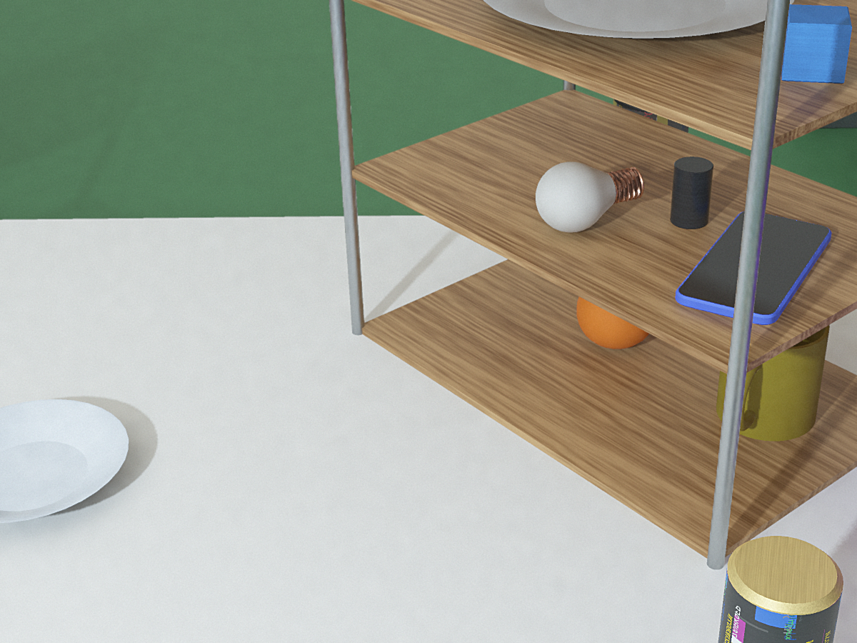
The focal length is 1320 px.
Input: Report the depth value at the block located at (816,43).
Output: roughly 84.5 cm
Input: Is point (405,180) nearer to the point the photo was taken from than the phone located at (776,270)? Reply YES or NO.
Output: NO
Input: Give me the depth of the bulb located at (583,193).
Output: roughly 100.0 cm
